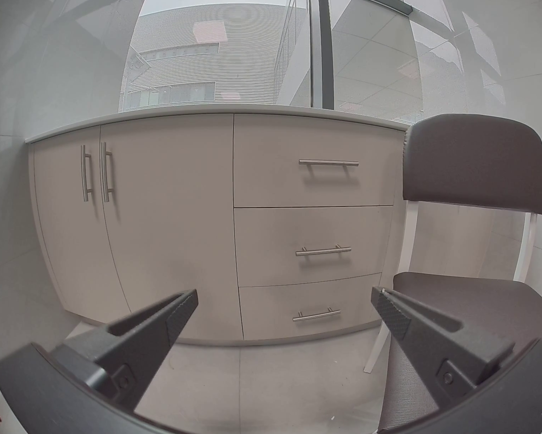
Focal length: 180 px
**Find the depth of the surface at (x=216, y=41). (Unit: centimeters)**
71.7 cm

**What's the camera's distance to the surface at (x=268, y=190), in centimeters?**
43.1 cm

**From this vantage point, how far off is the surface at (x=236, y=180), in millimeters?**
419 mm

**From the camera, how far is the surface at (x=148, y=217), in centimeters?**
42.1 cm

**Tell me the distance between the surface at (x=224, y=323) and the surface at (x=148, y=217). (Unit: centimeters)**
38.4 cm

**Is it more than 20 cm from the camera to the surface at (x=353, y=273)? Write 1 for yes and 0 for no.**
1

